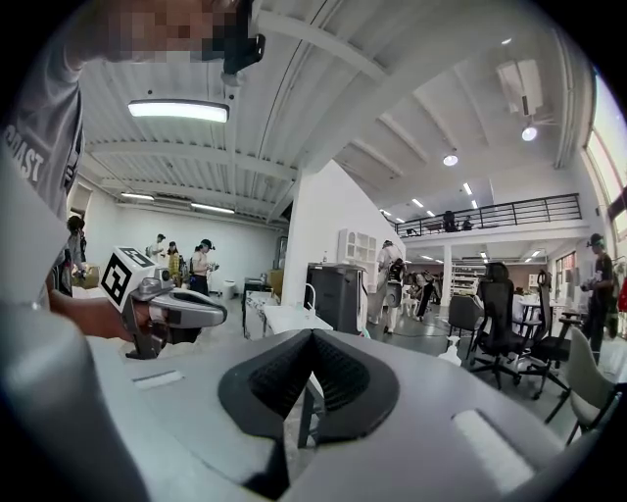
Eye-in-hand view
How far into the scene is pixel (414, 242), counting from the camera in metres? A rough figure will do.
5.5 meters
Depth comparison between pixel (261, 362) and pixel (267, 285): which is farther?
pixel (267, 285)
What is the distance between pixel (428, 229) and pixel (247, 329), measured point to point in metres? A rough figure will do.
6.9 meters
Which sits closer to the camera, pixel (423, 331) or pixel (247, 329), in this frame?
pixel (247, 329)
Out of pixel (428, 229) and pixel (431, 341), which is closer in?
pixel (431, 341)
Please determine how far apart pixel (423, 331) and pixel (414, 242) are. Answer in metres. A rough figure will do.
4.4 meters
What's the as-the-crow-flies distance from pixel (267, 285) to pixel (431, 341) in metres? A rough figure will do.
3.0 meters
